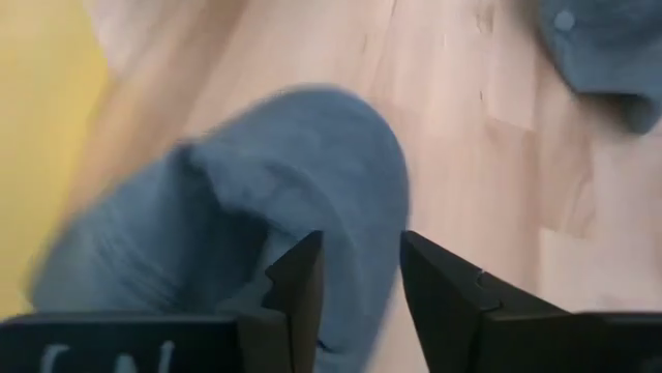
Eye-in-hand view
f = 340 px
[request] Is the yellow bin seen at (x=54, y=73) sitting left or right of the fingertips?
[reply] left
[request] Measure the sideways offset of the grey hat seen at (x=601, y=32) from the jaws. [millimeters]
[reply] right: 211 mm
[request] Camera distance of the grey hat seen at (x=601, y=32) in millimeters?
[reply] 274 mm
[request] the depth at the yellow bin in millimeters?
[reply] 168 mm
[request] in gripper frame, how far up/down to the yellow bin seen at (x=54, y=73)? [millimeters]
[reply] up: 54 mm
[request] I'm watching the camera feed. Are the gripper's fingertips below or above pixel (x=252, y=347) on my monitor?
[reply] above
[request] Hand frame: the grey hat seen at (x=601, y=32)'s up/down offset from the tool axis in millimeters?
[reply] up: 84 mm
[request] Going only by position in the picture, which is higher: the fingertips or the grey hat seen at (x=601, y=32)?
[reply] the grey hat seen at (x=601, y=32)
